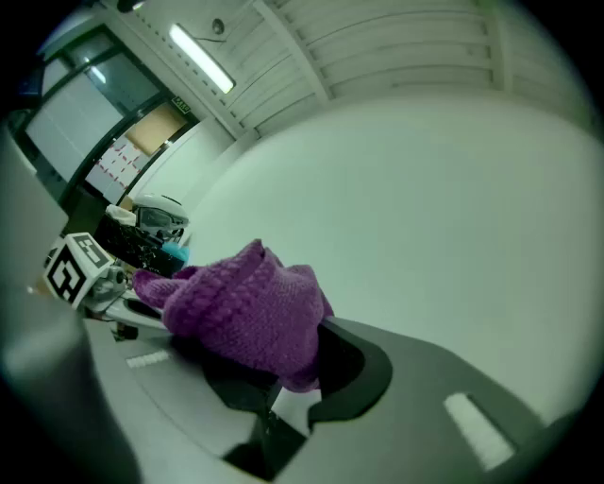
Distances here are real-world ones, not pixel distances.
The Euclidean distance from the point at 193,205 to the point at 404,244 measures 2126 mm.
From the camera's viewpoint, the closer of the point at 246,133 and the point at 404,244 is the point at 404,244.
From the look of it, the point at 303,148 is 685 mm from the camera.
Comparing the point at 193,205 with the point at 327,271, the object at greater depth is the point at 193,205.
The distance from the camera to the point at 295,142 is 817 mm.
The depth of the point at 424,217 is 215 mm.
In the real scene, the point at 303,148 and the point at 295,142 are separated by 205 mm, point to point.
